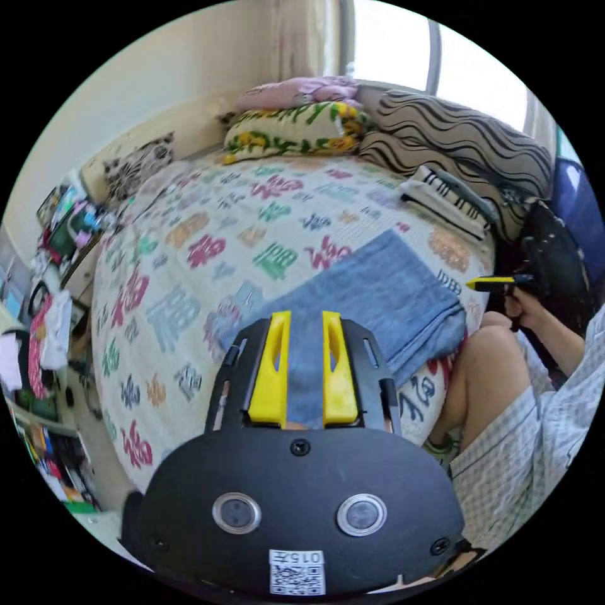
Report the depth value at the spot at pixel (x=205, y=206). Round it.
Maybe 0.56 metres.
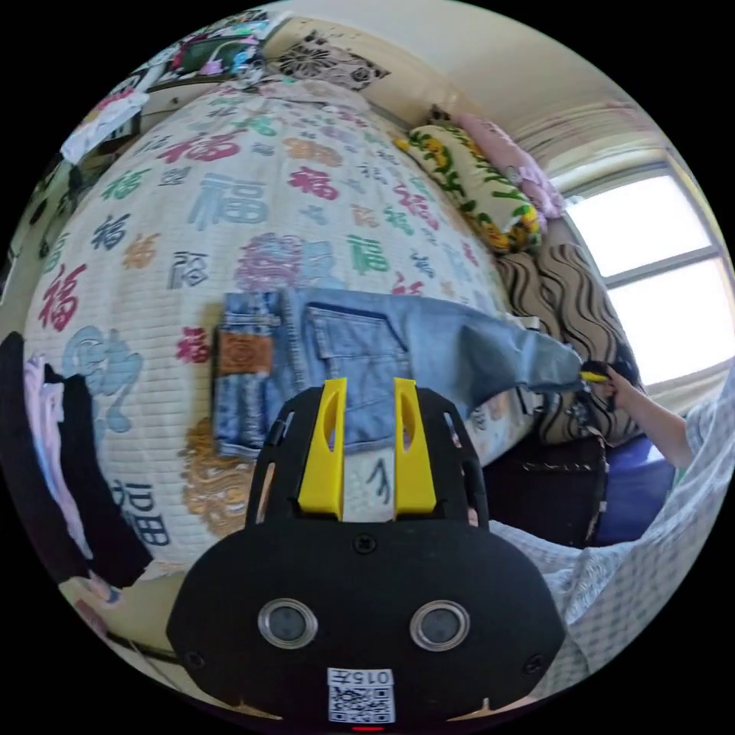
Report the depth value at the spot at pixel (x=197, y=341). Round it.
Maybe 0.21 metres.
